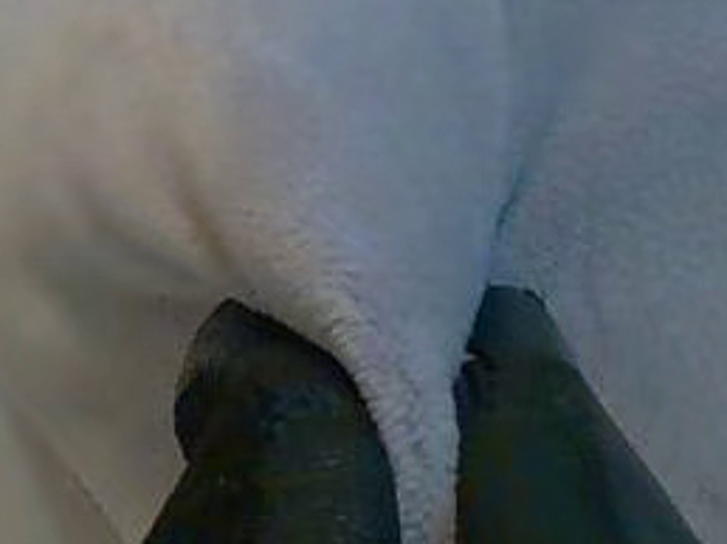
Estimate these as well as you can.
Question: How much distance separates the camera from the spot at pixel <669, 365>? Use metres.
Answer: The spot at pixel <669, 365> sits about 0.107 metres away.

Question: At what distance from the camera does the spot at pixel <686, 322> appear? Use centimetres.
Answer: Roughly 10.9 centimetres.

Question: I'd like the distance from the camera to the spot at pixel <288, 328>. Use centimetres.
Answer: Close to 7.9 centimetres.

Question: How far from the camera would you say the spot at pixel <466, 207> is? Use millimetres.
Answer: The depth is 89 millimetres.

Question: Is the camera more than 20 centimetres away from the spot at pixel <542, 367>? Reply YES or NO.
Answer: NO

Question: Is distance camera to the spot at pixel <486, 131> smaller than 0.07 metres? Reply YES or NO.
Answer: NO

